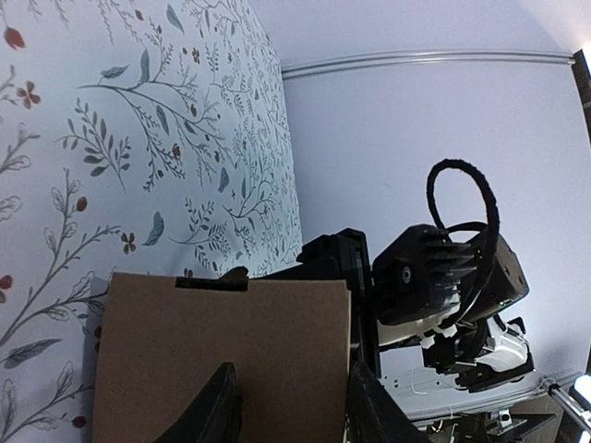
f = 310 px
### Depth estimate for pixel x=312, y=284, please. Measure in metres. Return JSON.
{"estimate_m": 0.108}

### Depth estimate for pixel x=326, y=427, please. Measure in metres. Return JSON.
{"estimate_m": 0.086}

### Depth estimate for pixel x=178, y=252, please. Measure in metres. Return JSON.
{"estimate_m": 0.208}

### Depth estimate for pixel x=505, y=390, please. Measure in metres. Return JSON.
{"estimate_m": 0.709}

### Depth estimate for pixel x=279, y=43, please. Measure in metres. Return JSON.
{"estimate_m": 0.659}

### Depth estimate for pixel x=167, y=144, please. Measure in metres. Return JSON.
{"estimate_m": 0.206}

